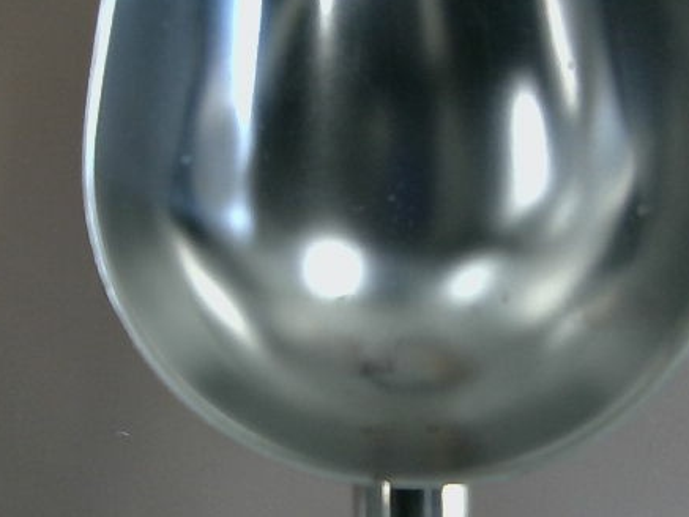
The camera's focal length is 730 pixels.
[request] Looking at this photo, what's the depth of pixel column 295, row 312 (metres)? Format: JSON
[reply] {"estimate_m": 0.124}
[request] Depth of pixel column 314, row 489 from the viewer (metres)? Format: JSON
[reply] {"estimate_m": 0.432}
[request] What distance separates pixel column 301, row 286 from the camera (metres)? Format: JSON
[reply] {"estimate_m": 0.127}
